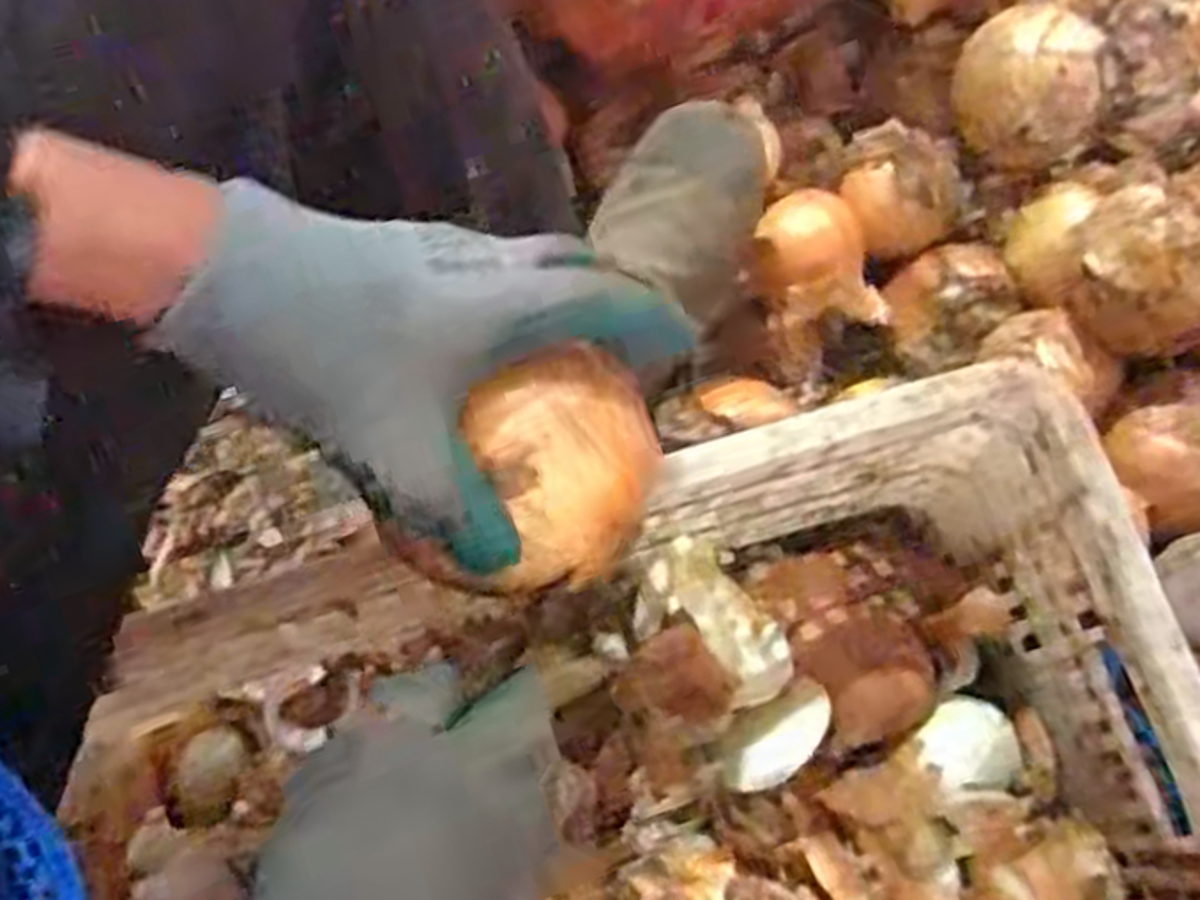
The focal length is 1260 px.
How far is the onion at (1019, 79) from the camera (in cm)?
79.3
